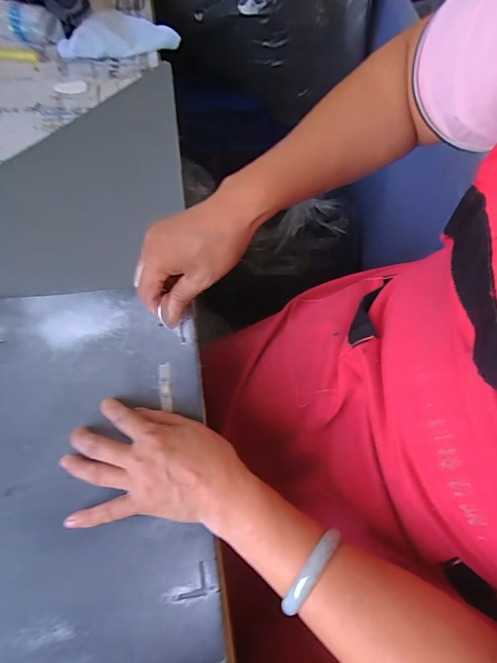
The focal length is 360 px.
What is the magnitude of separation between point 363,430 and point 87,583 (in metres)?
0.274

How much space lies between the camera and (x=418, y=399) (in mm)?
276

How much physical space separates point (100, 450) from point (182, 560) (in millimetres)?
117

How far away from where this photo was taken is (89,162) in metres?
0.586

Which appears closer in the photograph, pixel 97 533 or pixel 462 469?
pixel 462 469

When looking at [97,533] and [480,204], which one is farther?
[97,533]

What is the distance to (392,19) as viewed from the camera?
82.0 centimetres

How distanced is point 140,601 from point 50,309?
297 millimetres

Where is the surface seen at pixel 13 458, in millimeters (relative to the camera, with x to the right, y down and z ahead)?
(-213, 120, 327)

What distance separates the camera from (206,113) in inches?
34.67

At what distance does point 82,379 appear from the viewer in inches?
14.30

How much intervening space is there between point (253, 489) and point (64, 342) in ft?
0.812

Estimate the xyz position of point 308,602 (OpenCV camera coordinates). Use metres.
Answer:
(0.042, 0.190, 0.221)

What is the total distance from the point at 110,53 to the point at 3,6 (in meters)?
0.154

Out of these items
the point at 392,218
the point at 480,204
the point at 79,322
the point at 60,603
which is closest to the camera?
the point at 480,204

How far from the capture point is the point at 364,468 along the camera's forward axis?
1.062 feet

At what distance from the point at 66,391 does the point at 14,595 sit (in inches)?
6.86

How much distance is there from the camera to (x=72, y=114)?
551mm

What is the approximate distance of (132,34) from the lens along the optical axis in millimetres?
607

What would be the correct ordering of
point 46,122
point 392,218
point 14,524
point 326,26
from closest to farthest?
point 14,524 < point 46,122 < point 326,26 < point 392,218

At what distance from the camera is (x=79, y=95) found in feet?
1.856

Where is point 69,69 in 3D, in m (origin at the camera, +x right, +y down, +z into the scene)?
(-0.248, -0.354, 0.588)

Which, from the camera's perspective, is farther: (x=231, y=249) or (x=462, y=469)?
(x=231, y=249)
